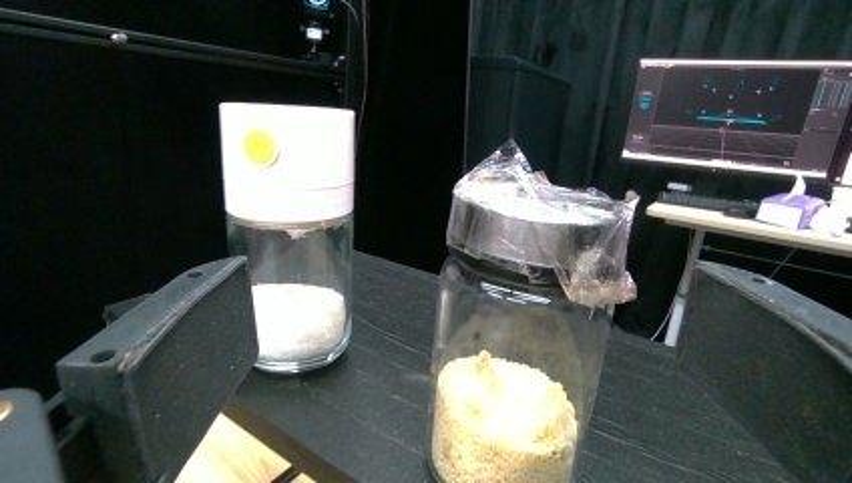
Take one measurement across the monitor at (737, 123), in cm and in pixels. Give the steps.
Physical size ≈ 35.1 cm
Edge pixels: (733, 172), (744, 62)
Apparent size = √((744 − 733)² + (172 − 62)²) = 111 px
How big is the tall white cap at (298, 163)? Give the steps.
Physical size ≈ 5.5 cm
Edge pixels: (224, 163), (352, 163)
Apparent size = 352 − 224 = 128 px
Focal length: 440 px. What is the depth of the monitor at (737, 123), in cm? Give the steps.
Distance from the camera = focal length × physical size / apparent size = 440 × 35.1 / 111 = 139.1 cm
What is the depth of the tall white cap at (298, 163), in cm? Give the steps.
Distance from the camera = focal length × physical size / apparent size = 440 × 5.5 / 128 = 18.9 cm
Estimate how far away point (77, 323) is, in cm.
101.3
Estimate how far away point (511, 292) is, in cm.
12.6
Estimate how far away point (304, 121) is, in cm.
17.7
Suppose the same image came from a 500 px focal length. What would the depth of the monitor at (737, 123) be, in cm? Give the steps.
Distance from the camera = focal length × physical size / apparent size = 500 × 35.1 / 111 = 158.1 cm
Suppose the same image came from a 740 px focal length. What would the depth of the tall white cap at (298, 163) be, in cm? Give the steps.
Distance from the camera = focal length × physical size / apparent size = 740 × 5.5 / 128 = 31.8 cm
